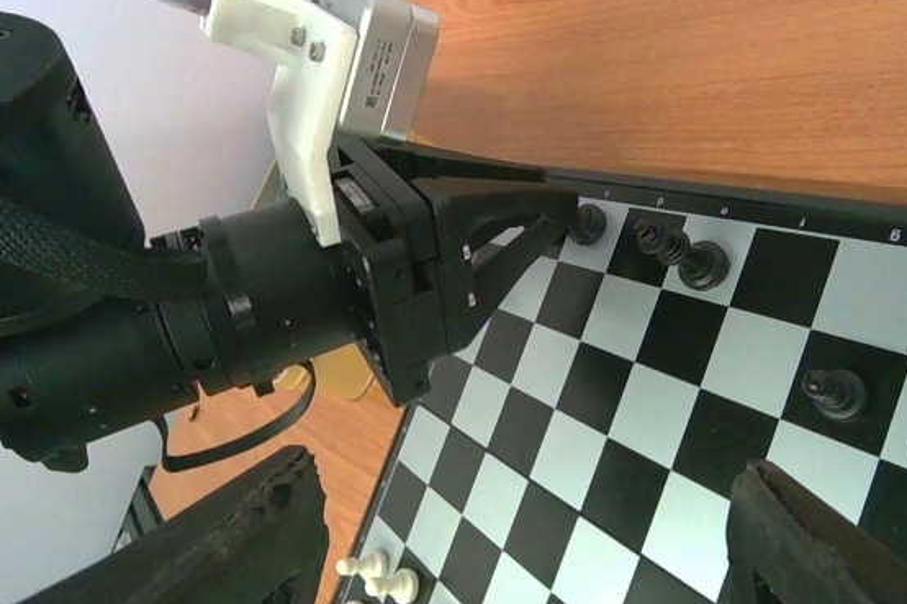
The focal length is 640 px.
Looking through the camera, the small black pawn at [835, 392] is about 18.6 cm away.
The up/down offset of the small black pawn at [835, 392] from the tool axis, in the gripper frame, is 4.7 cm down.
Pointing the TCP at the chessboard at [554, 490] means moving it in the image down.
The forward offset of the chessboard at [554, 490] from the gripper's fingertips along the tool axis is 12.2 cm.
